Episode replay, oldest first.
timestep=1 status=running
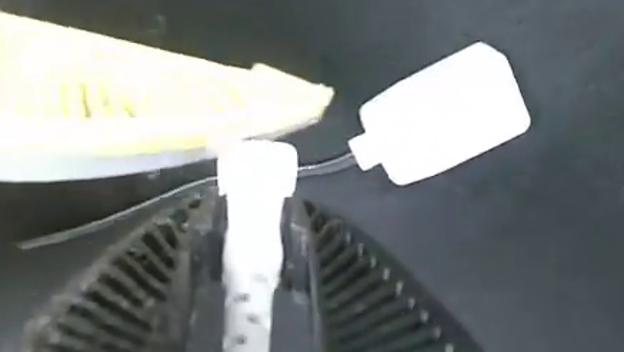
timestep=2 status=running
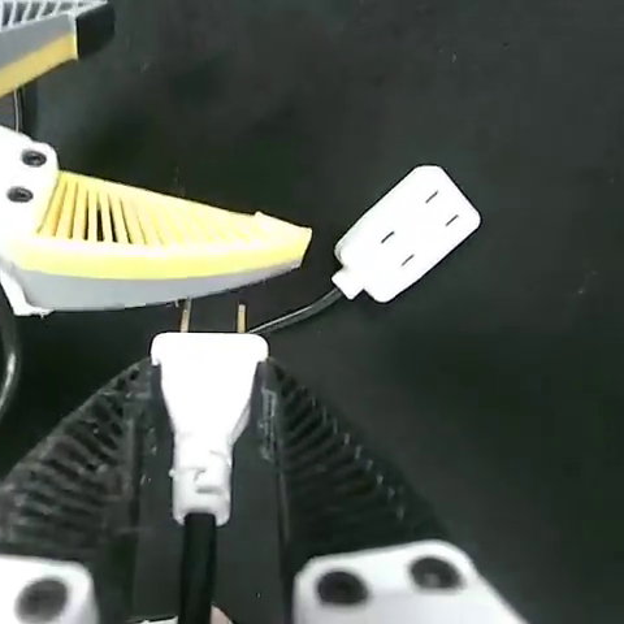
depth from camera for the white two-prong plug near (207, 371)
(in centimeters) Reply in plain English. In this image, the depth of the white two-prong plug near (207, 371) is roughly 13.2 cm.
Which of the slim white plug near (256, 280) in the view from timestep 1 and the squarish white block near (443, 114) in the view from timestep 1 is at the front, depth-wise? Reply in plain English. When the slim white plug near (256, 280) in the view from timestep 1 and the squarish white block near (443, 114) in the view from timestep 1 are compared by distance to the camera, the closer is the slim white plug.
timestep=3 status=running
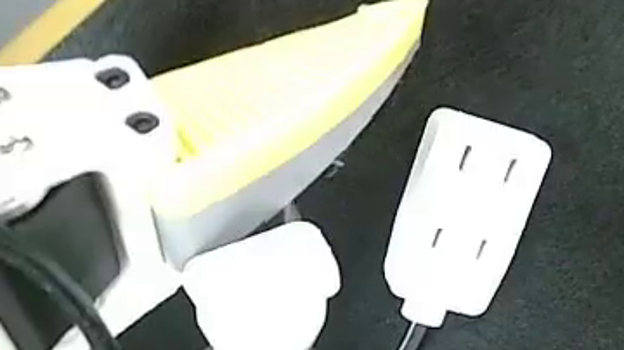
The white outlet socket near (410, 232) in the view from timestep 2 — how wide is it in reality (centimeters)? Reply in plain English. To fit around the white outlet socket near (410, 232) in the view from timestep 2, the fingers should spread 3.3 cm.
